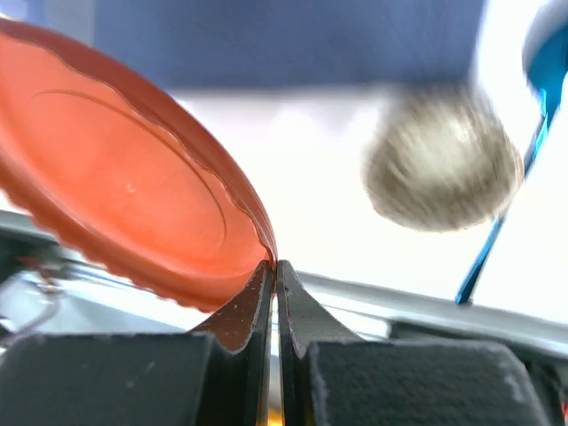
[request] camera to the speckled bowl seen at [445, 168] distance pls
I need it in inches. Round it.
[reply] 8 inches.
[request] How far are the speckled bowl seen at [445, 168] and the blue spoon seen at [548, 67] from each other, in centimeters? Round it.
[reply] 7 centimeters.
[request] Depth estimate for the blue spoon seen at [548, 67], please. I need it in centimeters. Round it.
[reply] 16 centimeters.
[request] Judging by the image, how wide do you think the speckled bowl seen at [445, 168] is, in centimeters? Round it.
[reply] 8 centimeters.
